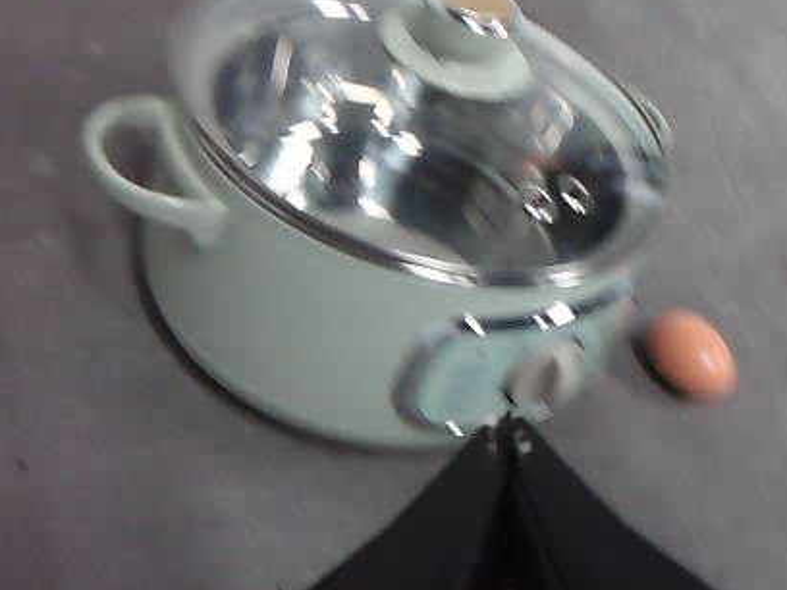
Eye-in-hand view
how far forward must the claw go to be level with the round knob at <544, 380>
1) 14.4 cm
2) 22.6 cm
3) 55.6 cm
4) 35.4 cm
2) 22.6 cm

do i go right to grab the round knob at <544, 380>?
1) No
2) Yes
2) Yes

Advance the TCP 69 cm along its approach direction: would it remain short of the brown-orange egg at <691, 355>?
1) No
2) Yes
1) No

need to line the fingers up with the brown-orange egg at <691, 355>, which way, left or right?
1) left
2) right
2) right

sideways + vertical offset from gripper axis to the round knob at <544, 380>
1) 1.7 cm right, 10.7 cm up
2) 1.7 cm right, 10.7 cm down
2) 1.7 cm right, 10.7 cm down

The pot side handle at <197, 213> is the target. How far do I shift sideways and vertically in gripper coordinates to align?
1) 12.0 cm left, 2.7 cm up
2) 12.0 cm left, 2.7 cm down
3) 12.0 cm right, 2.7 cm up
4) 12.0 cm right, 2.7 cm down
2) 12.0 cm left, 2.7 cm down

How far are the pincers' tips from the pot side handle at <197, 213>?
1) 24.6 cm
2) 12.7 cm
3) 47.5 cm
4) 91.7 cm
1) 24.6 cm

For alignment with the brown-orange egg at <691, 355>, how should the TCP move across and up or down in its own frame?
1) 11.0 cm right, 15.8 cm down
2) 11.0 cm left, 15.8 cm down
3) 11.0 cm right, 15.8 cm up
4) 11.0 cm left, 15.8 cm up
1) 11.0 cm right, 15.8 cm down

